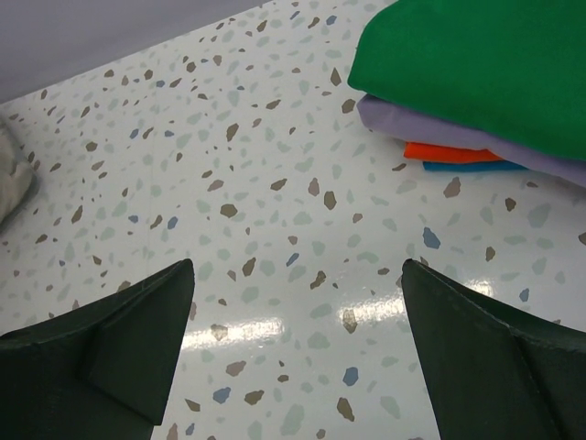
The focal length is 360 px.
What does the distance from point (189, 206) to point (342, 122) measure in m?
0.195

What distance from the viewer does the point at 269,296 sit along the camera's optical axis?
1.137 ft

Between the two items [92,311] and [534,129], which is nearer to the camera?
[92,311]

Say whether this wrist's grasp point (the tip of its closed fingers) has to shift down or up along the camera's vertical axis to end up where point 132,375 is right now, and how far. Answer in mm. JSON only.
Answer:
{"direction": "down", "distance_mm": 22}

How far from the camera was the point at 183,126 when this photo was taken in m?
0.456

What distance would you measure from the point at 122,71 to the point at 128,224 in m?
0.258

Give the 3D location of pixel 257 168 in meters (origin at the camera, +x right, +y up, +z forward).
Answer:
(-0.047, 0.064, 0.401)

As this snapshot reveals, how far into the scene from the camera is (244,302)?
1.155 ft

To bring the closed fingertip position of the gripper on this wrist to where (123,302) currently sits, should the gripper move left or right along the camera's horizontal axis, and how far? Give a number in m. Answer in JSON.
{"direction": "left", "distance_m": 0.046}

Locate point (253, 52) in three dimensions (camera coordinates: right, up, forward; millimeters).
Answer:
(-61, 224, 465)

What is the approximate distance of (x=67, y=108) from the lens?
54.0 cm

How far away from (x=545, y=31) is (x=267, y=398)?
1.137 ft

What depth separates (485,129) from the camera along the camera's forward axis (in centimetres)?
25.5

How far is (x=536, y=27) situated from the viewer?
0.237 meters

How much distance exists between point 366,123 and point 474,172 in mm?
110

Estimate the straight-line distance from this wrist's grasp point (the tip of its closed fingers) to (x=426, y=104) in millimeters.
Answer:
184

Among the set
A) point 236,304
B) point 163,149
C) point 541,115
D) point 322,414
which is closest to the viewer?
point 541,115

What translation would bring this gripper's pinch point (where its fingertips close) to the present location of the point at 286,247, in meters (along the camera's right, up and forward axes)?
(-0.013, -0.004, 0.210)

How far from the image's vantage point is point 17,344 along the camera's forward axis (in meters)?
0.064

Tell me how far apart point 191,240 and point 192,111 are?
0.580 ft

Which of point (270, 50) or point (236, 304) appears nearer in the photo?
point (236, 304)

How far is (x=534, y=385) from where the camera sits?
0.066m

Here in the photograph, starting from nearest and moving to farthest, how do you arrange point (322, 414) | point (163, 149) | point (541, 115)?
point (541, 115), point (322, 414), point (163, 149)

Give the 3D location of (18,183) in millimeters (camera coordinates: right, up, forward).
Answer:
(-373, 55, 471)

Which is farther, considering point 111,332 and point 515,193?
point 515,193

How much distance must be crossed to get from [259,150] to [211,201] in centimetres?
7.8

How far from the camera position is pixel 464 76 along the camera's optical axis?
0.242m
